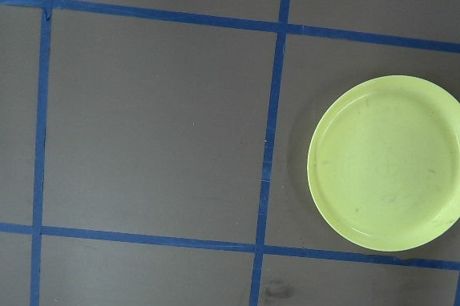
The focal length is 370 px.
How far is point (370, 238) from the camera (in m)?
0.405
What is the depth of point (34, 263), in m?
0.406
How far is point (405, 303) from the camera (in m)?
0.425
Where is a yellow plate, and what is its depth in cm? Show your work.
Location: (393, 166)
Opposite edges: (331, 226), (456, 100)
Span in pixels = √((456 - 331)² + (226 - 100)²) = 177 px
Physical span ≈ 18.3 cm
Depth = focal length × physical span / span in pixels = 370 × 18.3 / 177 = 38.3 cm
